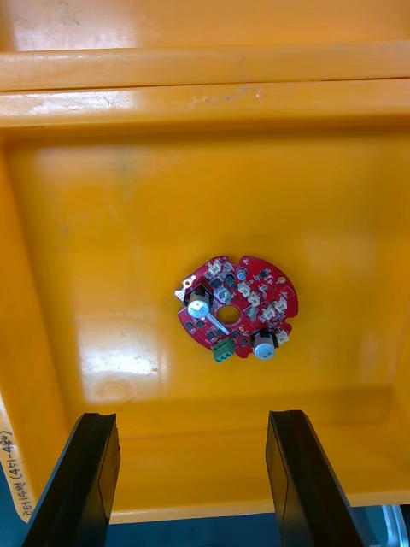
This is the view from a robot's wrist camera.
Along the camera's viewing axis, the board at [238, 308] is 25.7 centimeters out.
Along the camera's viewing axis, the surface at [16, 507] is 25.5 centimeters out.
Along the camera's viewing axis, the surface at [60, 217] is 23.5 centimeters out.
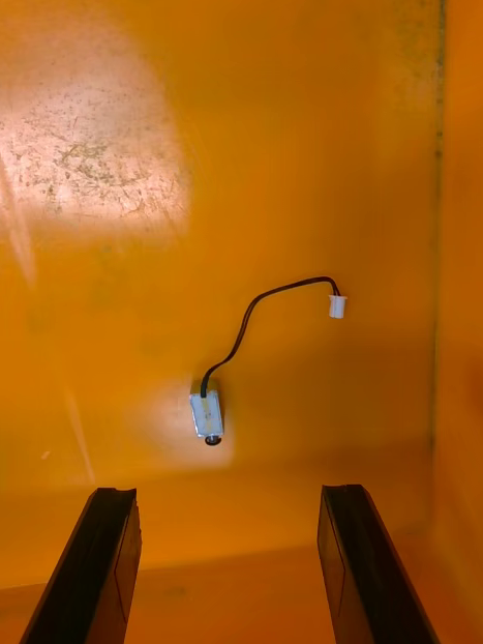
Along the camera's viewing axis, the surface at [124, 348] is 15.9 centimeters out.
Along the camera's viewing axis, the white plug at [338, 305] is 15.3 centimeters out.
Along the camera's viewing axis, the surface at [352, 9] is 12.5 centimeters out.
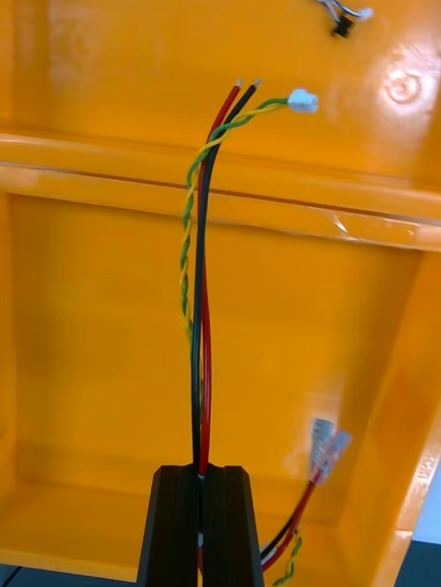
Along the camera's viewing axis, the surface at [55, 441] is 35.0 centimeters out.
Along the camera's viewing axis, the surface at [232, 259] is 29.5 centimeters out.
Along the camera's viewing axis, the surface at [380, 14] is 24.3 centimeters out.
